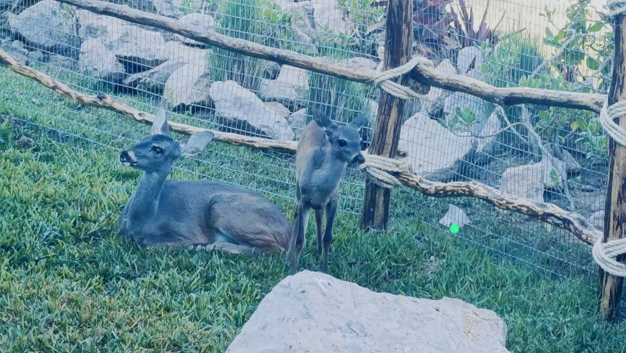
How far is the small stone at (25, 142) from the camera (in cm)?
717.6
